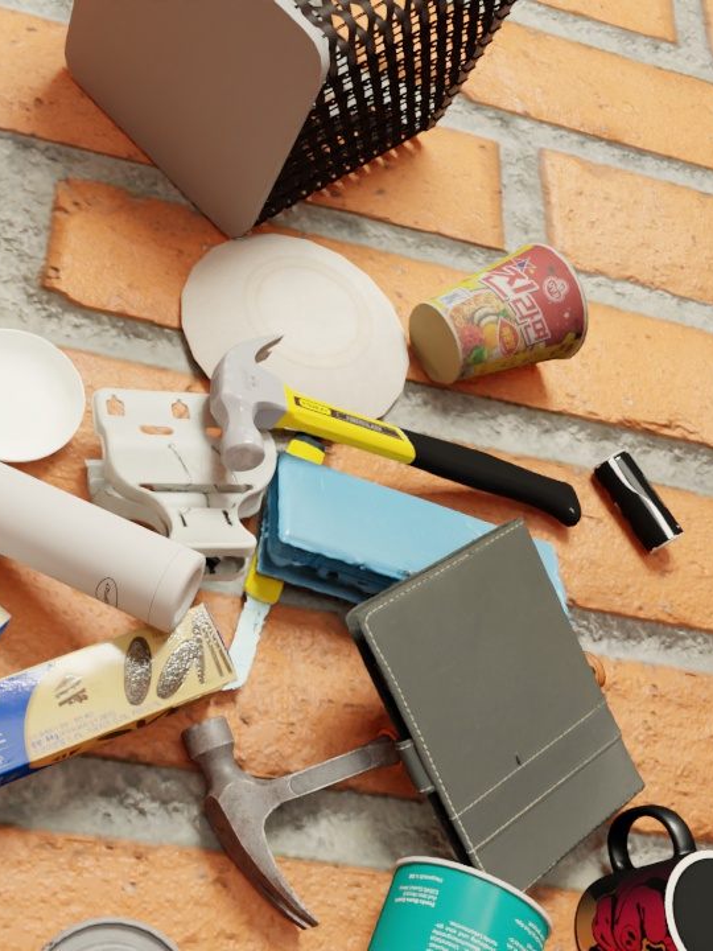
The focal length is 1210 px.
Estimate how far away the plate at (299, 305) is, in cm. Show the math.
Edge pixels: (180, 295), (409, 352)
True size parallel to the image plane ≈ 18.2 cm
Size in pixels = √((409 - 180)² + (352 - 295)²) = 236 px
Distance from the camera = focal length × true size / size in pixels = 1210 × 18.2 / 236 = 93.3 cm
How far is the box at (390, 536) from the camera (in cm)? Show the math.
Edge pixels: (278, 456), (495, 528)
True size parallel to the image plane ≈ 16.3 cm
Size in pixels = √((495 - 278)² + (528 - 456)²) = 229 px
Distance from the camera = focal length × true size / size in pixels = 1210 × 16.3 / 229 = 86.1 cm
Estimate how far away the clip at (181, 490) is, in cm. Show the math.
Edge pixels: (204, 392), (206, 589)
True size parallel to the image plane ≈ 13.5 cm
Size in pixels = √((206 - 204)² + (589 - 392)²) = 197 px
Distance from the camera = focal length × true size / size in pixels = 1210 × 13.5 / 197 = 82.9 cm
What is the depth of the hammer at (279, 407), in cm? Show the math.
Edge pixels: (219, 437), (578, 497)
True size parallel to the image plane ≈ 26.4 cm
Size in pixels = √((578 - 219)² + (497 - 437)²) = 364 px
Distance from the camera = focal length × true size / size in pixels = 1210 × 26.4 / 364 = 87.8 cm
